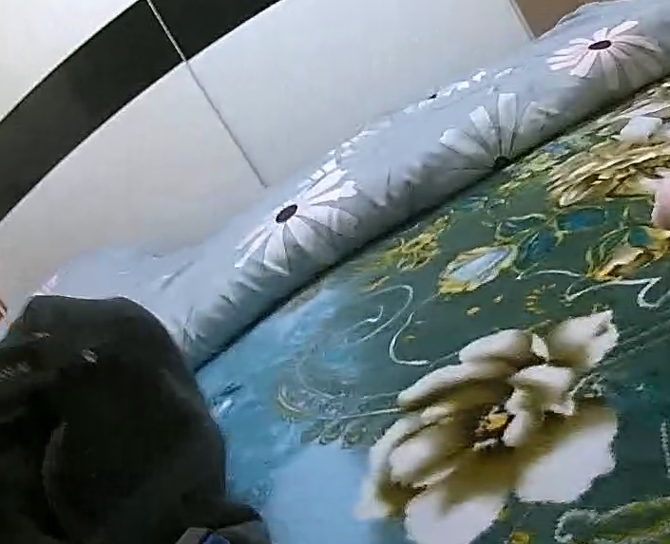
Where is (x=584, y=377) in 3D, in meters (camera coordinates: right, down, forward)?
(0.119, 0.049, 0.258)

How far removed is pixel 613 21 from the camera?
71.1 cm

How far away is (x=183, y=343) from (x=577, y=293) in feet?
1.691

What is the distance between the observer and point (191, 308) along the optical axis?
74.0 centimetres

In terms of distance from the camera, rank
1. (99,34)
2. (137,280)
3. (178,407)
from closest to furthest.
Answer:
1. (178,407)
2. (137,280)
3. (99,34)

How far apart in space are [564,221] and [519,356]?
0.163 metres

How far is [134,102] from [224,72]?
313 millimetres

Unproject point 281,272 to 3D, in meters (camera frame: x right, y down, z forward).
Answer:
(-0.064, -0.001, 0.697)

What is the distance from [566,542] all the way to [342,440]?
0.192 m

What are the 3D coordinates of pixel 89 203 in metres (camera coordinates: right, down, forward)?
(-0.849, -0.255, 1.875)

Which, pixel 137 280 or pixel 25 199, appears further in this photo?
pixel 25 199

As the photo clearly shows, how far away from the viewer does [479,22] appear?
1.790 meters

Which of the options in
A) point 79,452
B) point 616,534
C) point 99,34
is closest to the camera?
point 616,534

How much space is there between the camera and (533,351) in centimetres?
30.5

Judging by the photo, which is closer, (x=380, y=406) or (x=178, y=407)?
(x=178, y=407)

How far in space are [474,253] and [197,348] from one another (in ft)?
1.261

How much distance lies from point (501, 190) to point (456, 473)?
1.292 ft

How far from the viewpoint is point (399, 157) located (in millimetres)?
692

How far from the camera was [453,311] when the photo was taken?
16.16 inches

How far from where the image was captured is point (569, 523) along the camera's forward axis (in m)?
0.189

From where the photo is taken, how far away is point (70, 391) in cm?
22.8

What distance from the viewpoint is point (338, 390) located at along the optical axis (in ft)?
1.387
